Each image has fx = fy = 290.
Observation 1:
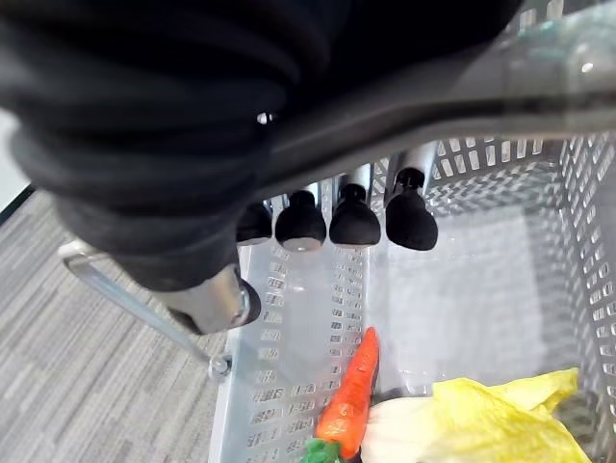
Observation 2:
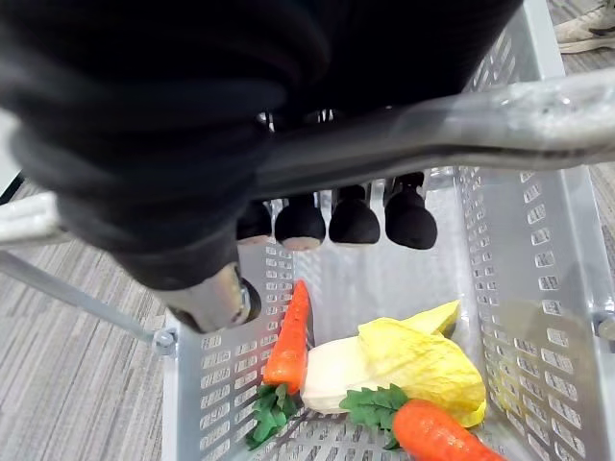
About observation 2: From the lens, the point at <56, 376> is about 93 cm away.
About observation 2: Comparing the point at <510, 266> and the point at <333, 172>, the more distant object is the point at <510, 266>.
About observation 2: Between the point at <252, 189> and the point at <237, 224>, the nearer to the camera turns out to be the point at <252, 189>.
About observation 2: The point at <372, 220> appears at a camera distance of 12 cm.
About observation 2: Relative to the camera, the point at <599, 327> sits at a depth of 11 cm.
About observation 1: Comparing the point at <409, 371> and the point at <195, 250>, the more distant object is the point at <409, 371>.
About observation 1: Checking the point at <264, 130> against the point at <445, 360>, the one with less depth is the point at <264, 130>.
